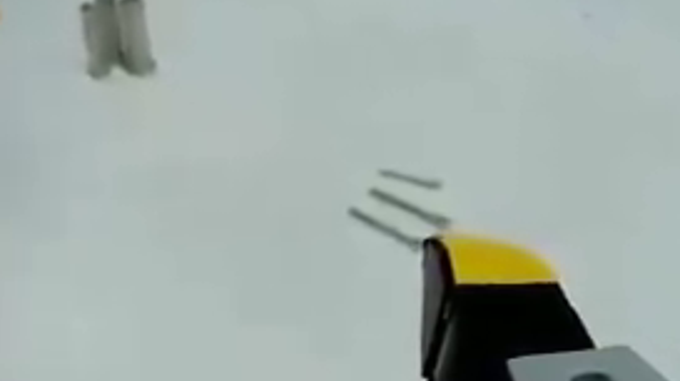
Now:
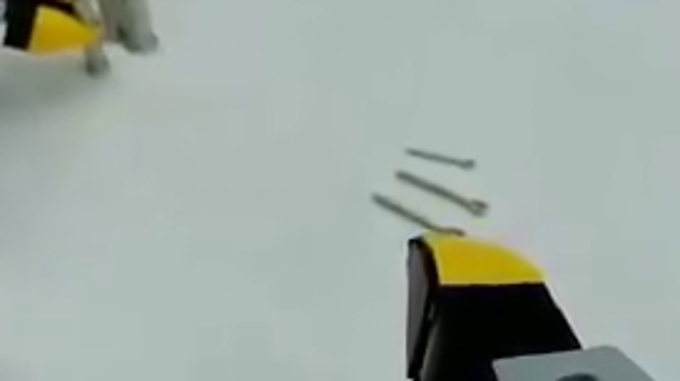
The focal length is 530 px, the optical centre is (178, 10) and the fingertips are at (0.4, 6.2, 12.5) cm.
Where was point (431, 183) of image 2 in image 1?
[402, 201]
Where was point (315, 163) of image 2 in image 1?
[298, 180]
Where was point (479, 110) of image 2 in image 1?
[449, 138]
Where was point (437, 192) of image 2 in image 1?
[407, 209]
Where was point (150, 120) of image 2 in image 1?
[144, 137]
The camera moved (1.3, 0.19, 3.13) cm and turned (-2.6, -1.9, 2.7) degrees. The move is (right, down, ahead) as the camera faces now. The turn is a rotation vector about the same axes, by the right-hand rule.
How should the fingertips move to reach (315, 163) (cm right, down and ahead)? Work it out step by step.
Match in image 1: (298, 180)
Lens distortion: too large to triangulate
Depth by eye ≈ 27.1 cm
Right of the camera ≈ 7.4 cm
Down from the camera ≈ 8.2 cm
From the fingertips = (right, down, depth) - fingertips = (7.4, 8.2, 27.1) - (0.4, 6.2, 12.5) = (7.0, 2.0, 14.6) cm
Would the fingertips close on that exact spot? no
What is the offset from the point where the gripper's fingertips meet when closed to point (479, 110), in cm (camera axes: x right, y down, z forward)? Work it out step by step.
Match in image 1: (449, 138)
Lens distortion: too large to triangulate
Depth by eye ≈ 27.7 cm
Right of the camera ≈ 18.0 cm
Down from the camera ≈ 6.0 cm
From the fingertips = (right, down, depth) - fingertips = (18.0, 6.0, 27.7) - (0.4, 6.2, 12.5) = (17.6, -0.2, 15.2) cm
Would the fingertips close on that exact spot? no
